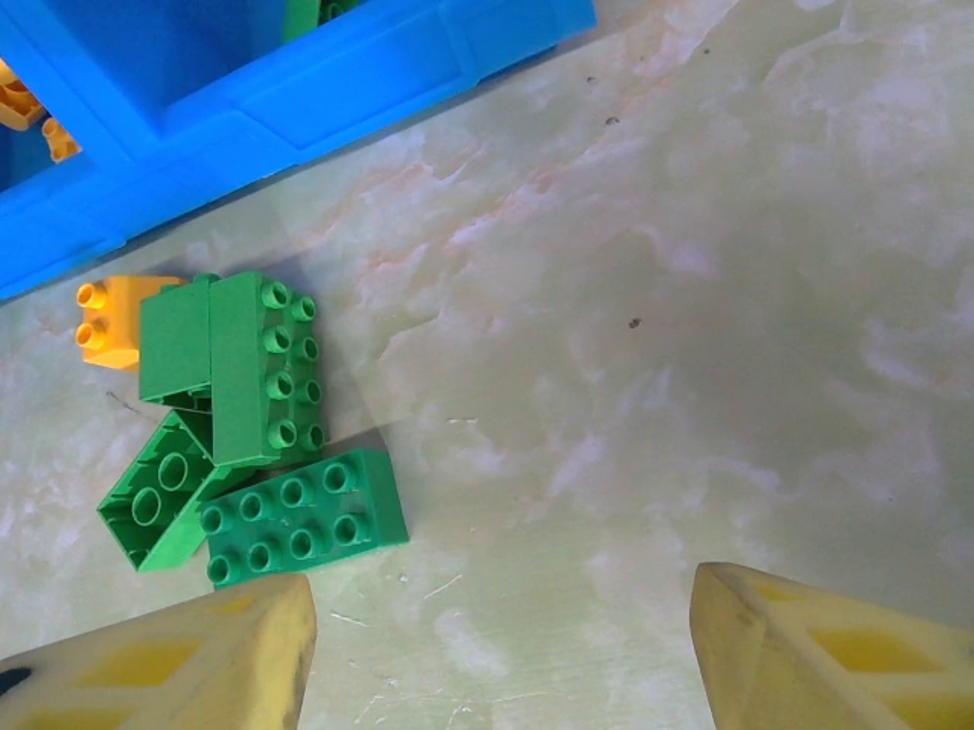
Question: gripper aperture needed for the green brick seen at (332,510)? Give it in centimeters. Answer in JSON.
Answer: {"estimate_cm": 2.9}

Question: Guess the length of the green brick seen at (332,510). Give it in centimeters. Answer in JSON.
Answer: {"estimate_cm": 6.5}

Question: Estimate the real-world distance between the green brick seen at (332,510) and the yellow-orange lego seen at (107,335). Give it in centimeters. Answer in JSON.
Answer: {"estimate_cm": 11.4}

Question: Give me the range from the camera to the green brick seen at (332,510). Give it in centimeters. Answer in JSON.
Answer: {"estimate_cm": 18.6}

